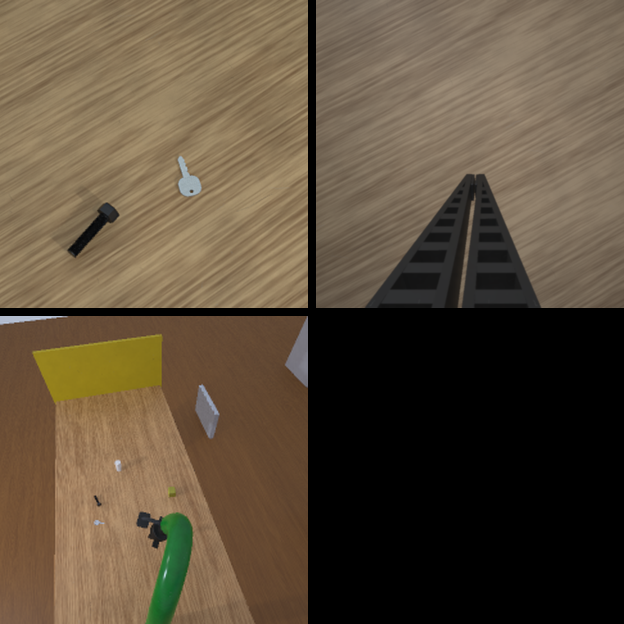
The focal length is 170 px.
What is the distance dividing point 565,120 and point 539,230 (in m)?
0.148

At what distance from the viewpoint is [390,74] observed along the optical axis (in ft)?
0.757

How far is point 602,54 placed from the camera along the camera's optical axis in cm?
20.6

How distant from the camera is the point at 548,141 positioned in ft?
0.691

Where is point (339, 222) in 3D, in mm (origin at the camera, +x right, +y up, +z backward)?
(-162, -86, -233)

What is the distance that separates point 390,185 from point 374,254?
0.295 ft

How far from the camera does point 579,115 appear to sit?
0.680 feet

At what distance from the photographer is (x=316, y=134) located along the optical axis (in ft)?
0.781

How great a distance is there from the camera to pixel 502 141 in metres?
0.216

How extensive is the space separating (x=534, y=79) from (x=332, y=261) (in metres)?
0.347

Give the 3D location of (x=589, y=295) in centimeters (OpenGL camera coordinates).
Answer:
(15.6, -18.4, -20.3)

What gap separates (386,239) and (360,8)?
300 millimetres

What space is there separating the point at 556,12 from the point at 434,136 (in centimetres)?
23.0

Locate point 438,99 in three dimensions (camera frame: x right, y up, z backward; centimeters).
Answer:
(-3.9, 7.1, -22.5)

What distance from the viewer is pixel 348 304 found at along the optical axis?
231mm

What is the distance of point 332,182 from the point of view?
23.5 centimetres

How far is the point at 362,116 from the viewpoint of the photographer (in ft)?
0.765
